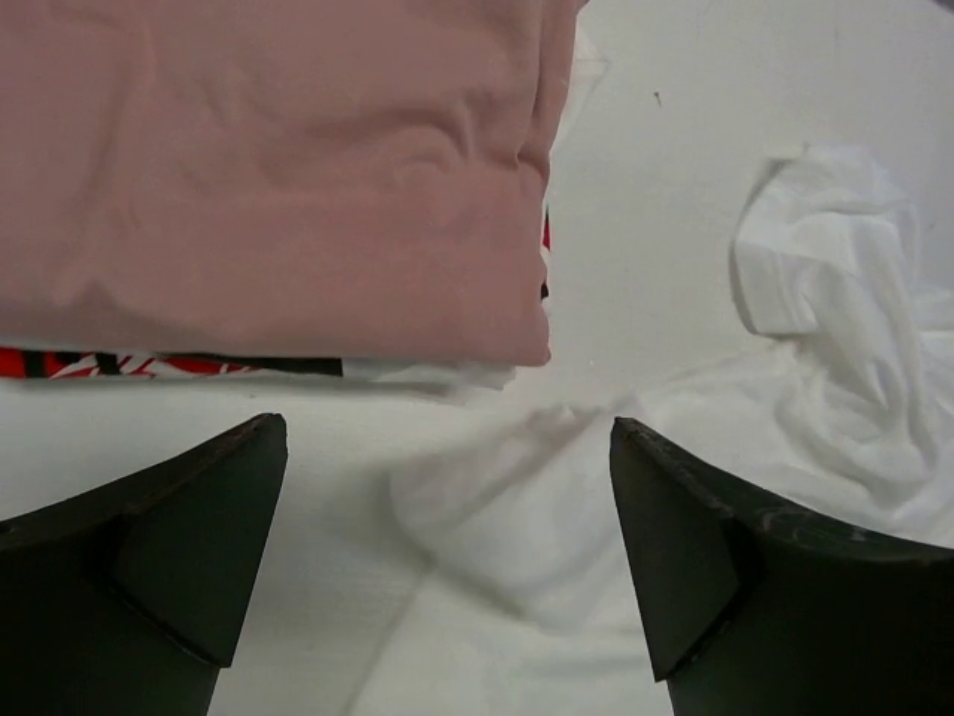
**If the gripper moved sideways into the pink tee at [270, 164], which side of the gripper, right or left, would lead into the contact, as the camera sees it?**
left

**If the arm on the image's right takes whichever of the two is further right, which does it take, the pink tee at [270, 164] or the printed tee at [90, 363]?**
the pink tee

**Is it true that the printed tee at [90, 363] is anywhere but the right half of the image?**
yes

